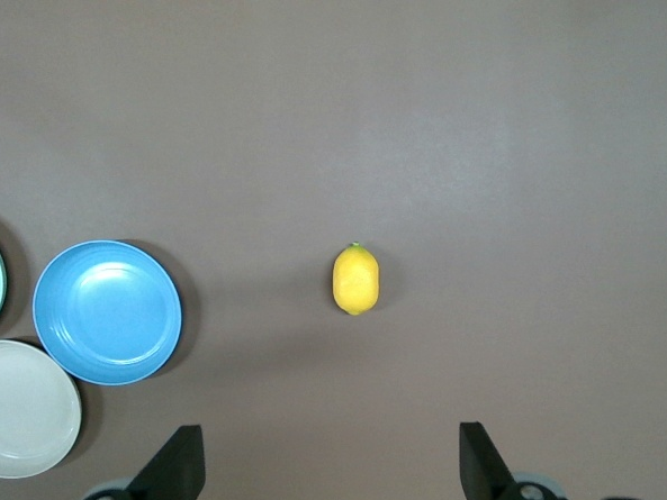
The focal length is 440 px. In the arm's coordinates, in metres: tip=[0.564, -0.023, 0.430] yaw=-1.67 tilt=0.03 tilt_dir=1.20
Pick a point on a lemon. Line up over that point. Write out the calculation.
Lemon: at (354, 266)
Spot straight below the gripper: (357, 286)
Gap right in the image ≈ -0.002 m
Gap up in the image ≈ 0.024 m
Image right, in the arm's axes = (cos(yaw), sin(yaw)) = (cos(-1.67), sin(-1.67)) = (-0.099, -0.995)
Image up, in the arm's axes = (-sin(yaw), cos(yaw)) = (0.995, -0.099)
Move = gap right * image right + gap up * image up = -0.002 * (-0.099, -0.995) + 0.024 * (0.995, -0.099) = (0.024, 0.000) m
New position = tip + move = (0.564, -0.023) + (0.024, 0.000) = (0.588, -0.023) m
Length of the move = sqrt(0.024^2 + 0.000^2) = 0.024 m
Lined up already (within 0.02 m)? 0.024 >= 0.02, so no
